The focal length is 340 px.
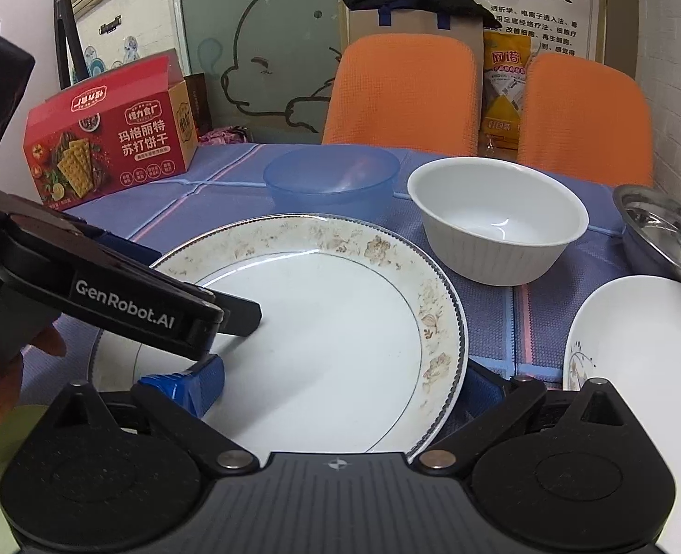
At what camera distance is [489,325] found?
0.575 ft

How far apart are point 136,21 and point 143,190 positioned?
1840 mm

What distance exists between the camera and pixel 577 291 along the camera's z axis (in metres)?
0.19

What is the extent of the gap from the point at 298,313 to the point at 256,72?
1505 mm

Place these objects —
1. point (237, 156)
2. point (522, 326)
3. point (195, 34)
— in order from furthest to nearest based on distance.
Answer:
1. point (195, 34)
2. point (237, 156)
3. point (522, 326)

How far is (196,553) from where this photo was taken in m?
0.03

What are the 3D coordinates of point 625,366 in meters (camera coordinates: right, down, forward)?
(0.152, 0.048, 0.133)

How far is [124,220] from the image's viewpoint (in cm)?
30.6

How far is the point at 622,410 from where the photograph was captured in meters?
0.06

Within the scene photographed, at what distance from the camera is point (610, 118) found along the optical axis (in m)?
0.56

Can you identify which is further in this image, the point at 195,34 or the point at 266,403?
the point at 195,34

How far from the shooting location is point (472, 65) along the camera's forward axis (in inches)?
24.18

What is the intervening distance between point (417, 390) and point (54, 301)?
0.443 ft

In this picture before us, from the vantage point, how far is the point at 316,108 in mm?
1353

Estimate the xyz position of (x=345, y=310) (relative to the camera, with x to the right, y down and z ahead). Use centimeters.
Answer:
(0.3, 1.7, 18.3)

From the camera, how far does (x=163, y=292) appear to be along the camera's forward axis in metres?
0.10

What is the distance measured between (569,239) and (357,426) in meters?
0.14

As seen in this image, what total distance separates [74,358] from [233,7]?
5.233 ft

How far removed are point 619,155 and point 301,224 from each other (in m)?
0.81

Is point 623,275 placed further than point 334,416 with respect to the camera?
Yes

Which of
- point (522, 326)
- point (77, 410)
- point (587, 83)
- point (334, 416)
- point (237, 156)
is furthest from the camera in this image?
point (587, 83)

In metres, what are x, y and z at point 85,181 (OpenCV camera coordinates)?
(-0.332, -0.123, 0.350)

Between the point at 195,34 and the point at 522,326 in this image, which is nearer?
the point at 522,326
